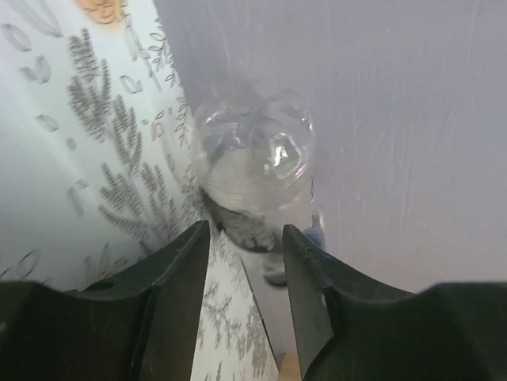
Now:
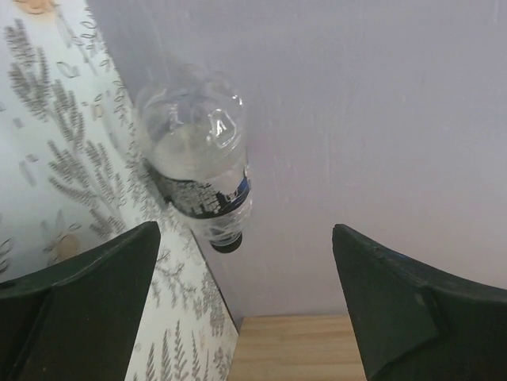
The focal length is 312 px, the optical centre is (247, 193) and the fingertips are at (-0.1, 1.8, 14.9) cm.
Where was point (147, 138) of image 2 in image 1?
[203, 160]
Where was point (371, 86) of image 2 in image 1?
[473, 113]
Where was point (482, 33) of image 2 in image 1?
out of view
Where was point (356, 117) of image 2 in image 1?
[448, 148]
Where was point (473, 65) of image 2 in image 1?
out of view
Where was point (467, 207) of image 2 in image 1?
out of view
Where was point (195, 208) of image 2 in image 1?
[246, 241]
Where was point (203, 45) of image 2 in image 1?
[274, 61]
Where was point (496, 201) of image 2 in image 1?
out of view
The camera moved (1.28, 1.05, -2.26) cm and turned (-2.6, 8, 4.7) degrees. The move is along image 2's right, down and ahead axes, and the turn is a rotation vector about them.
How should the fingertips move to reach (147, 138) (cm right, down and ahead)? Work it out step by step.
In image 1: (203, 160)
Lens distortion: small
Without the rotation = (203, 160) rotated by (2.6, -8, -4.7) degrees = (154, 150)
Parallax in y = 150 - 138 = 12 px
Pixels from centre = 150 - 193 = -43 px
Depth = (focal length * move down - pixels from centre * move ahead) / parallax = (312 * 1.05 - (-43) * (-2.26)) / 12 = (327.6 - 97.18) / 12 = 230.42 / 12 = 19.2 cm
Right of the camera = (x - centre x) * depth / focal length = (147 - 247) * 19.2 / 312 = -6.2 cm
Down from the camera = (y - centre y) * depth / focal length = (138 - 193) * 19.2 / 312 = -3.4 cm
From the fingertips = (right, down, depth) - fingertips = (-6.2, -3.4, 19.2) - (-0.1, 1.8, 14.9) = (-6.1, -5.2, 4.3) cm
If I closed now, would that point be between the fingertips? no
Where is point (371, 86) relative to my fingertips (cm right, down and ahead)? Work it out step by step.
In image 1: (473, 113)
Lens distortion: small
Without the rotation = (473, 113) rotated by (2.6, -8, -4.7) degrees = (408, 90)
Parallax in x = 408 - 371 = 37 px
Pixels from centre = 408 - 247 = 161 px
Depth = (focal length * move right - pixels from centre * move ahead) / parallax = (312 * 1.28 - 161 * (-2.26)) / 37 = (399.36 - (-363.86)) / 37 = 763.22 / 37 = 20.6 cm
Right of the camera = (x - centre x) * depth / focal length = (371 - 247) * 20.6 / 312 = 8.2 cm
Down from the camera = (y - centre y) * depth / focal length = (86 - 193) * 20.6 / 312 = -7.1 cm
From the fingertips = (right, down, depth) - fingertips = (8.2, -7.1, 20.6) - (-0.1, 1.8, 14.9) = (8.3, -8.9, 5.7) cm
If I closed now, would that point be between the fingertips? no
